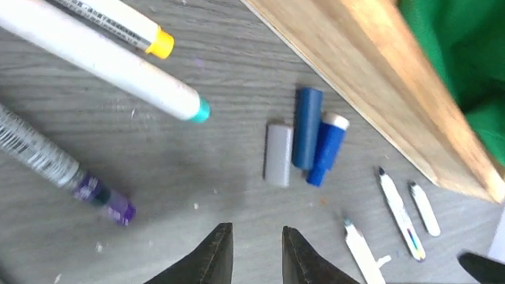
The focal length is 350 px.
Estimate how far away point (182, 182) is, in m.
0.156
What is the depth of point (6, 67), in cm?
10.6
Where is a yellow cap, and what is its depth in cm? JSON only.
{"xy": [162, 47], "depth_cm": 12.3}
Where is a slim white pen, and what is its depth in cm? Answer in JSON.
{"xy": [3, 2], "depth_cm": 9.5}
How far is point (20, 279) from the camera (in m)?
0.127
